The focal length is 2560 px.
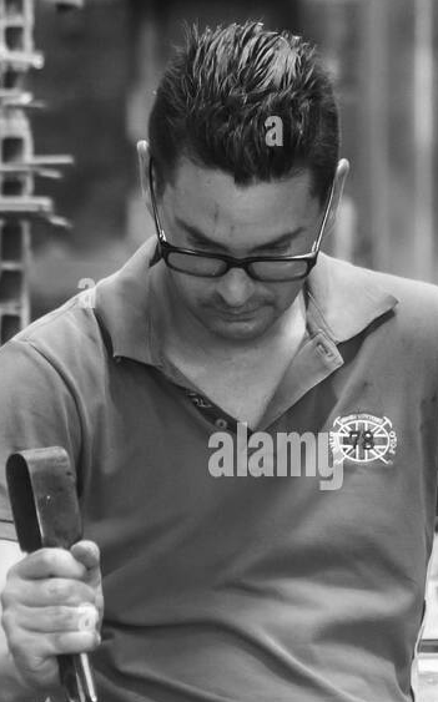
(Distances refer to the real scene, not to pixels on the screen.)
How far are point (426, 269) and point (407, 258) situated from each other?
0.54 ft

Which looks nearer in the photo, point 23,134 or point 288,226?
point 288,226

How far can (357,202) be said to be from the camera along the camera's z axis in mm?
9813

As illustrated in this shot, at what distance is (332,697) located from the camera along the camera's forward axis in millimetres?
3077

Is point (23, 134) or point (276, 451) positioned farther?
point (23, 134)

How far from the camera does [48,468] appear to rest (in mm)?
2645

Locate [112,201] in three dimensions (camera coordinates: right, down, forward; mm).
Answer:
(-409, -576, 9936)

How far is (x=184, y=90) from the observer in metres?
3.00

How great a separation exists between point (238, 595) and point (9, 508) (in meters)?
0.32

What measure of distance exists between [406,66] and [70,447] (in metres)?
6.95

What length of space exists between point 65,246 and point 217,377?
6776 mm

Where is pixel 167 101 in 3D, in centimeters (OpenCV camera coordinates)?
(-6, -29, 302)

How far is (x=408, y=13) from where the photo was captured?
990cm

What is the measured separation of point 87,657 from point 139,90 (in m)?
7.27

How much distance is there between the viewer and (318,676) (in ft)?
10.1

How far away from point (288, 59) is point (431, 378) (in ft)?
1.58

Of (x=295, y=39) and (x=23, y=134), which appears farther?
(x=23, y=134)

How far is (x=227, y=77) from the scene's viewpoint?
2.98m

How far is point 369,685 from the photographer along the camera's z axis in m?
3.13

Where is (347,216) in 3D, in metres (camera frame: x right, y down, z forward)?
(0.49, -0.51, 9.70)

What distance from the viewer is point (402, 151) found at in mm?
9884
